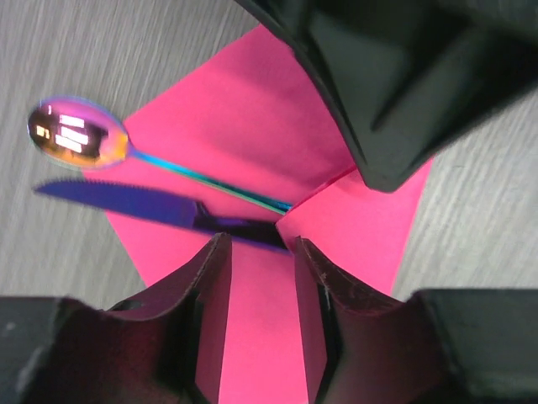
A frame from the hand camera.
Within 50mm, is the end effector aimed at the iridescent spoon?
[A] Yes
[B] No
-> B
Give the straight-line distance between the knife blade and the tool tip.
[A] 29mm
[B] 94mm
[C] 16mm
[D] 52mm
-> B
